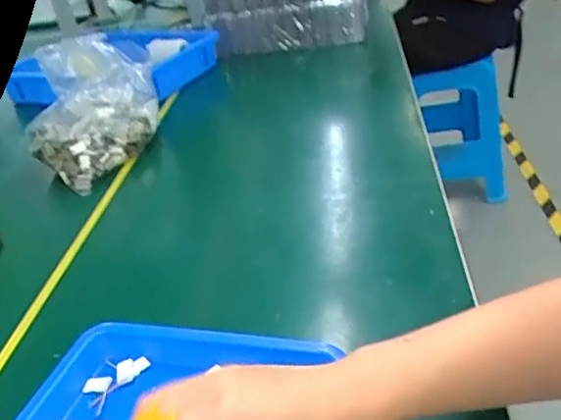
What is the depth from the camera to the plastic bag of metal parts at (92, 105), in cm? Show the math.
Edges: (87, 35), (86, 196)
Physical span across the line of sight: about 21.1 cm
Span in the image = sqrt((87 - 86)^2 + (196 - 35)^2) = 161 px
Focal length: about 580 px
Distance from the camera = focal length * physical span / span in the image = 580 * 21.1 / 161 = 76.0 cm
